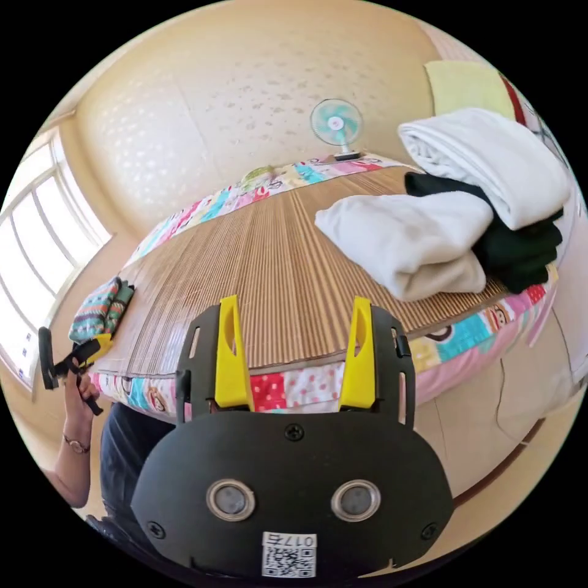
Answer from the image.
distance from camera to the surface at column 196, row 199 in cm? Answer: 150.2
Find the distance between the surface at column 164, row 273 and the camera. Give it in cm. Answer: 63.7
Based on this photo, what's the distance between the surface at column 280, row 317 and the surface at column 197, row 308 in cm? Answer: 24.3
The surface at column 219, row 187 vs the surface at column 280, row 317: how much deeper into the scene is the first in cm? Answer: 112.7
what is the distance from camera to the surface at column 197, row 308 minus the distance to the surface at column 332, row 336
Give it in cm. Answer: 13.9
Could you work out the distance between the surface at column 241, row 157 and the surface at column 219, row 187 in cm? Answer: 38.5
Determine the distance from the surface at column 164, row 273 to the surface at column 332, row 336. Give it in cm. Answer: 76.0
I want to know how far the surface at column 241, row 157 is from the camera. Give it in cm. Answer: 125.3
